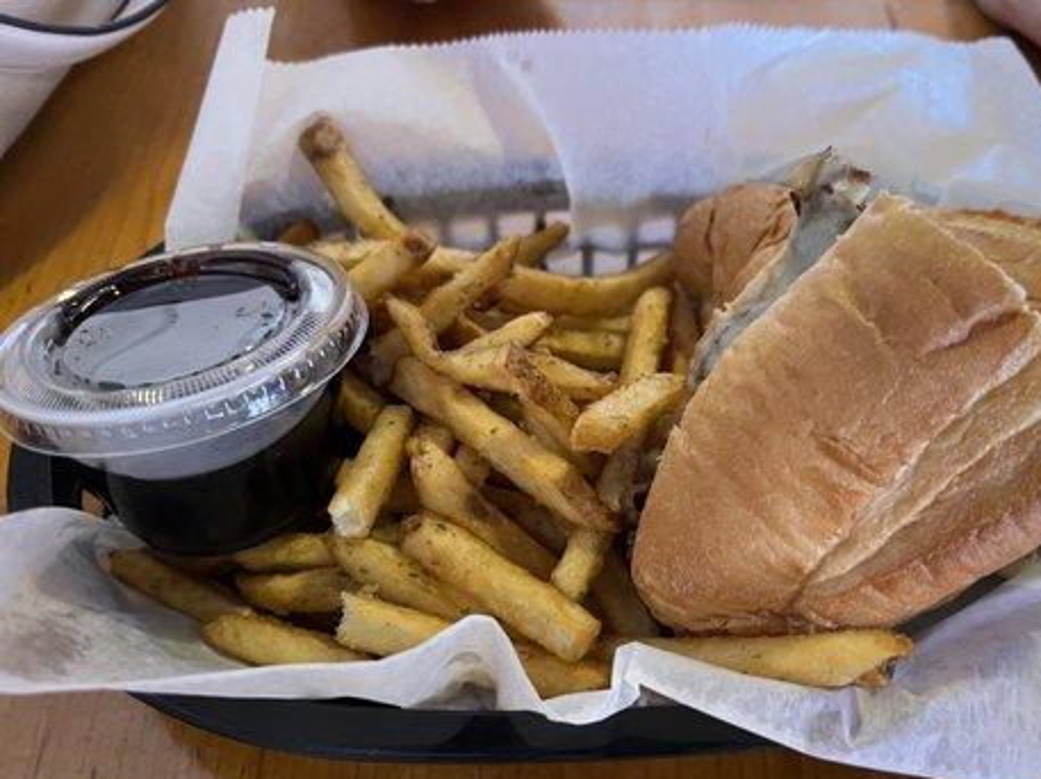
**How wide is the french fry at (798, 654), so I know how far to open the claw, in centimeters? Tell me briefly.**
In reality, the french fry at (798, 654) is 0.9 cm wide.

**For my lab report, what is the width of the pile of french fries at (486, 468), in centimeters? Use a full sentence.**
The real-world width of the pile of french fries at (486, 468) is close to 13.3 cm.

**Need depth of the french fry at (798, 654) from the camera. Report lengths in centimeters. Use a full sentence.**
Judging by eye, the french fry at (798, 654) is 33.2 cm from the camera.

